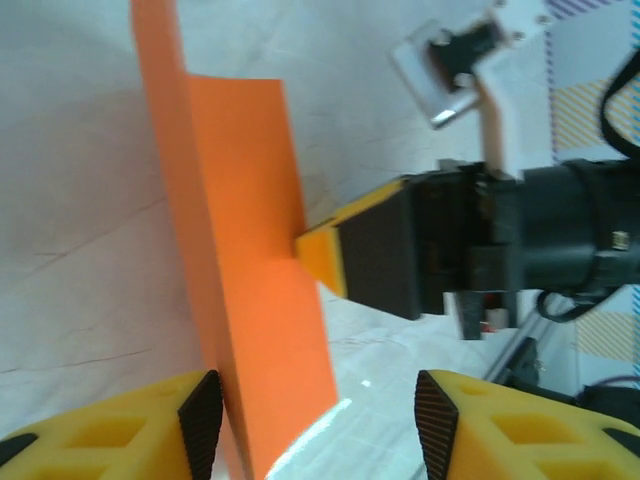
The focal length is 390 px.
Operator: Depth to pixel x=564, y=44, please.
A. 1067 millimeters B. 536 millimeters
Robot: B
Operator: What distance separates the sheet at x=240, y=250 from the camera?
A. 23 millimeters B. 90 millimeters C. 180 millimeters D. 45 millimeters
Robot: C
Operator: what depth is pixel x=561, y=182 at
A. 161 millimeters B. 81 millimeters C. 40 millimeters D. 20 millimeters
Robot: A
